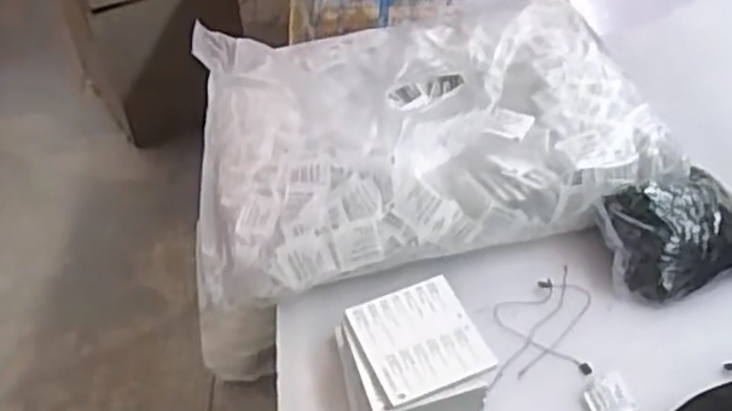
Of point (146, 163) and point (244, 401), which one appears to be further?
point (146, 163)

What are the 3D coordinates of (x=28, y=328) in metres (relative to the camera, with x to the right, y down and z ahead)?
(-0.728, 0.266, 1.768)

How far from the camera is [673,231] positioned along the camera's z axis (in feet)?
2.313

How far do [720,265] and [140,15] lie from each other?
162.9 centimetres

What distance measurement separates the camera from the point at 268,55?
0.861 meters

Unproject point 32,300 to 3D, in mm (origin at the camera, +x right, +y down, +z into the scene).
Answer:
(-751, 214, 1845)

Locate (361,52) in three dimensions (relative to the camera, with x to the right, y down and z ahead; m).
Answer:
(-0.004, -0.167, 0.880)

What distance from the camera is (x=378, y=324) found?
652 mm

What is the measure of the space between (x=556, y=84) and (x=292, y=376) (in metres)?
0.398

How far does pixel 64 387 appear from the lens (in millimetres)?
1656

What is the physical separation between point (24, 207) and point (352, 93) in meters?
1.527

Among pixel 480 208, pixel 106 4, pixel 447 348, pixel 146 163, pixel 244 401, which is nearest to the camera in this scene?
pixel 447 348

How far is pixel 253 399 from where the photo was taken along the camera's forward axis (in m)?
1.560

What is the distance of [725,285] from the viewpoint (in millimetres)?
706

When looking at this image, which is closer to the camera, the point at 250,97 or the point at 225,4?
the point at 250,97

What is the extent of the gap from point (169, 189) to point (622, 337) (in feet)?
5.119

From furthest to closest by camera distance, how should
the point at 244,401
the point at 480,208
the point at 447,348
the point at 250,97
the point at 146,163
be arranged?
the point at 146,163, the point at 244,401, the point at 250,97, the point at 480,208, the point at 447,348

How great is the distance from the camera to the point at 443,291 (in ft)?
2.186

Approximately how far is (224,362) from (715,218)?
110.0 cm

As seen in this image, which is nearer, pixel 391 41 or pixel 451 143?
pixel 451 143

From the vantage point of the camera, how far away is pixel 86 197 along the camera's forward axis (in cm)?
208.0

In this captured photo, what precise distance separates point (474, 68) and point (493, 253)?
0.660 feet

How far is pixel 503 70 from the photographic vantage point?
0.827 meters
